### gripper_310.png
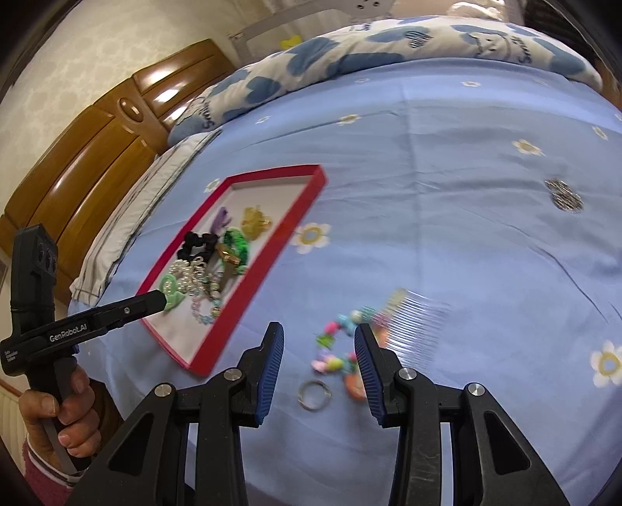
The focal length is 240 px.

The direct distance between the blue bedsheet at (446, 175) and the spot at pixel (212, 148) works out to 71.3 centimeters.
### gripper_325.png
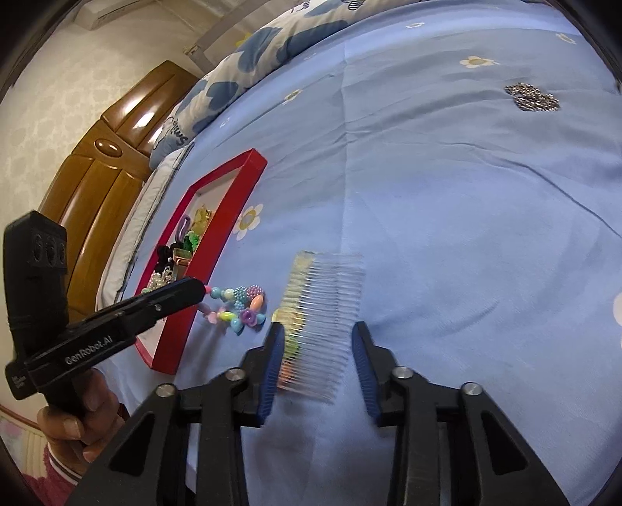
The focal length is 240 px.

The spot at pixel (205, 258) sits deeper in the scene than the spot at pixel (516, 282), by 14.8 centimeters.
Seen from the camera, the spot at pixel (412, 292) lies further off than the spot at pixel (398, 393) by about 4.1 centimeters.
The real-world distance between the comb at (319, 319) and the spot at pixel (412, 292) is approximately 5.5 centimeters.
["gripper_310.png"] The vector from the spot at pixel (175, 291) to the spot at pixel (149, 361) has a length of 10.2 centimeters.
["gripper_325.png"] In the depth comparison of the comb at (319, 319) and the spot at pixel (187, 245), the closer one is the comb at (319, 319).
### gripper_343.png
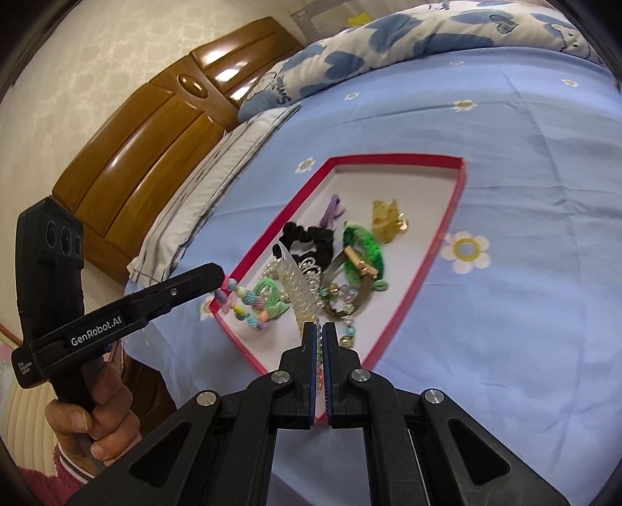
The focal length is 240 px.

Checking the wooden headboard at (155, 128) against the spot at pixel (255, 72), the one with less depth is the wooden headboard at (155, 128).
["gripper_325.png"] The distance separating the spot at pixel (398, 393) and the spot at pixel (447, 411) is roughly 2.0 centimeters.
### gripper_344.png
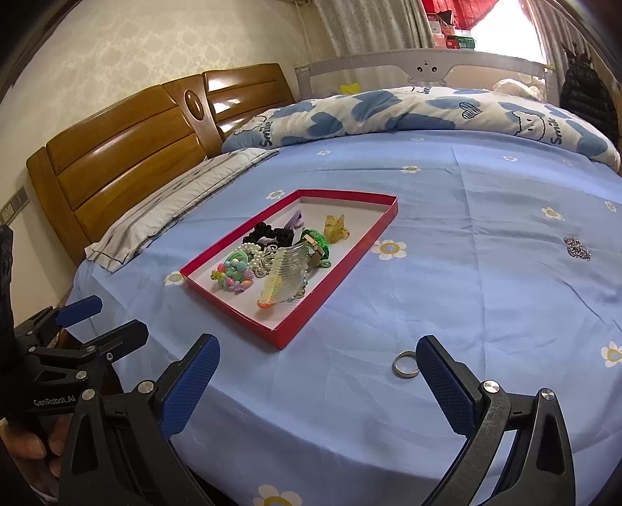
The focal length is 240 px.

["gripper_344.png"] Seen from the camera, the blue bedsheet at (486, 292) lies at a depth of 20.2 centimeters.
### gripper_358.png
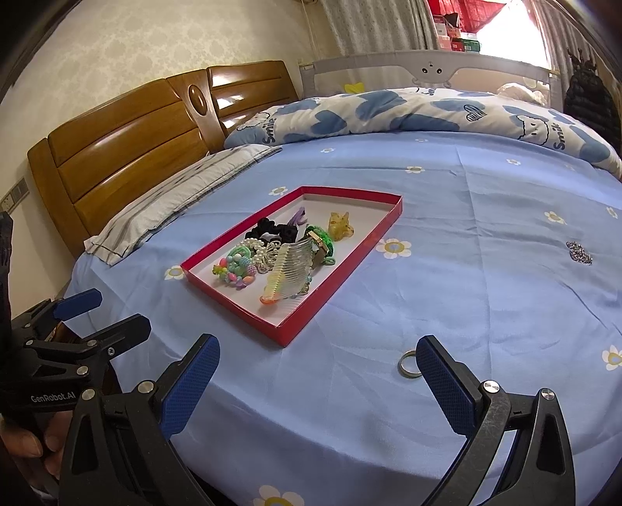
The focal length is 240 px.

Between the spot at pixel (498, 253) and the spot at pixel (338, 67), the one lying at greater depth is the spot at pixel (338, 67).
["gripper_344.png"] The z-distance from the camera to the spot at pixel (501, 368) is 13.8 centimeters.
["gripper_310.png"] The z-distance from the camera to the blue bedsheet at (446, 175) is 23.4 centimeters.
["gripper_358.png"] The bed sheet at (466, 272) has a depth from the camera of 23.1 centimeters.
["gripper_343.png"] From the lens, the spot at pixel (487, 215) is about 18.4 centimeters away.
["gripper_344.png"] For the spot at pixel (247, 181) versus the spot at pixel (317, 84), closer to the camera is the spot at pixel (247, 181).
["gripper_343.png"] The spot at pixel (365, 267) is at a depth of 19.5 centimeters.
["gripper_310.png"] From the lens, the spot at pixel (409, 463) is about 4.0 centimeters away.
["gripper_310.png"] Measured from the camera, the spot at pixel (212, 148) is 66.5 centimeters away.
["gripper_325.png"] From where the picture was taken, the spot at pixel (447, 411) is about 6.3 centimeters away.
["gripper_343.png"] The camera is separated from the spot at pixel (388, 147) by 32.3 centimeters.
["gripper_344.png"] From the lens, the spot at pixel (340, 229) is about 33.4 centimeters away.
